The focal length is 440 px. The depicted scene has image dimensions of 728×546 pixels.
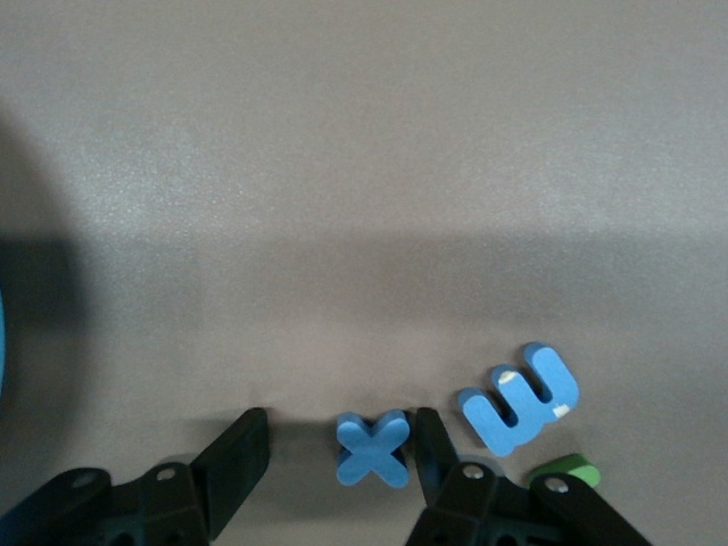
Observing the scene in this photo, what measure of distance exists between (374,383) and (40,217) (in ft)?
0.398

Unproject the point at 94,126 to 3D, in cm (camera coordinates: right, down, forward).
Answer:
(-8.7, -4.8, 13.9)

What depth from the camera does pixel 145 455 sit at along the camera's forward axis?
0.149 m

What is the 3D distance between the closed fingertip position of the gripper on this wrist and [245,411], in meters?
0.039

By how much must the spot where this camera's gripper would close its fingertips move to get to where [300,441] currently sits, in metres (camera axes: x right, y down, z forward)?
(-0.013, -0.006, -0.013)

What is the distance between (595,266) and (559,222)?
0.020 metres

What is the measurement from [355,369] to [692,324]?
0.118 meters

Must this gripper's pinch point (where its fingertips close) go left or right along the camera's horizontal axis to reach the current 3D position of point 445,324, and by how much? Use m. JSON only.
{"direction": "right", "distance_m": 0.037}

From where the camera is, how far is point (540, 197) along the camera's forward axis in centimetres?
14.6

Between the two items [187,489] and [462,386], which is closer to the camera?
[187,489]

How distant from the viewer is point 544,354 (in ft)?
0.476

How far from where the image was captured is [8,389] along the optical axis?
0.472ft

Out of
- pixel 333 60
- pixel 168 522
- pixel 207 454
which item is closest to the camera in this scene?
pixel 168 522

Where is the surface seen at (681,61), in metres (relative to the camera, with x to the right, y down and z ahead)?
(0.103, -0.071, 0.144)

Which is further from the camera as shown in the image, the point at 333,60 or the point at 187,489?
the point at 333,60

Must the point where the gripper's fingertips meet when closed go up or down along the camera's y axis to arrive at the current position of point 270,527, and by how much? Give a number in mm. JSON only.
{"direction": "down", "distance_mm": 25}

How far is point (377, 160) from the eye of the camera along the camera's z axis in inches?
5.65

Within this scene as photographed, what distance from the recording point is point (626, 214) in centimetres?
14.8

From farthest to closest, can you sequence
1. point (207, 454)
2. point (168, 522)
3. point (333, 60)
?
point (333, 60)
point (207, 454)
point (168, 522)

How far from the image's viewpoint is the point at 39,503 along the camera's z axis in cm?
9.9

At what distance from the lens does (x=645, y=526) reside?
6.22 inches

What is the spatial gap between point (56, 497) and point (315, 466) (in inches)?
2.98

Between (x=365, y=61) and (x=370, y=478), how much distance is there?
0.458 feet

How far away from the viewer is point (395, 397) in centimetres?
15.1

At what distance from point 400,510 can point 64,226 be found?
0.485 feet

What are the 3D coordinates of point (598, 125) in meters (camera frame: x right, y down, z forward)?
(0.076, -0.050, 0.145)
